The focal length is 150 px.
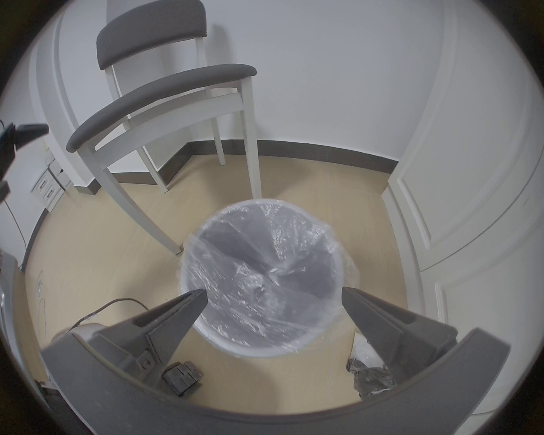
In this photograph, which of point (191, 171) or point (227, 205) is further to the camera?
point (191, 171)

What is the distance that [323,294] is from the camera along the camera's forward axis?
18.0 centimetres

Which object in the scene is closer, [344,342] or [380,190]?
[344,342]

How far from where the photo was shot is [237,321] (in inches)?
6.45

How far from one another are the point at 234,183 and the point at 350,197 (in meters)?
0.517

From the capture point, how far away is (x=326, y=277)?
0.191 metres

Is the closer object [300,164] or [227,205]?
[227,205]

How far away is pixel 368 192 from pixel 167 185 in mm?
1003

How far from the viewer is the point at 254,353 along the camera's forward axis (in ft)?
0.424

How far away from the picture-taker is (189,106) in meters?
0.199

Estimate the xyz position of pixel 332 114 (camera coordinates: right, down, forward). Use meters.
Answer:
(0.275, -0.466, 0.551)

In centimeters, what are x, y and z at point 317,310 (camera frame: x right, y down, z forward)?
(5.8, 11.7, 16.3)

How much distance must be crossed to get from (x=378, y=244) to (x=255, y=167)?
1.645ft

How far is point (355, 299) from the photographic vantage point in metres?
0.075

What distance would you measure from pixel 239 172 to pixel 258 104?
332mm

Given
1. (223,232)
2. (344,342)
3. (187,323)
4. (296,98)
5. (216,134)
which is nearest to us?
(187,323)

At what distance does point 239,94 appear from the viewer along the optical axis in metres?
0.240

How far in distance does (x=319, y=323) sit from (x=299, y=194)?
508 millimetres

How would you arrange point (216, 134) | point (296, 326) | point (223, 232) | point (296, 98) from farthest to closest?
point (216, 134)
point (296, 98)
point (223, 232)
point (296, 326)

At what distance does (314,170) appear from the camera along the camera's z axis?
0.702 m

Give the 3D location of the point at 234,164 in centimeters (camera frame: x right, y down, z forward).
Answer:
(-19.7, -28.1, 73.7)

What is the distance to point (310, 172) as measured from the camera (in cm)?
69.4

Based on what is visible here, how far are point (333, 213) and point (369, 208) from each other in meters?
0.184
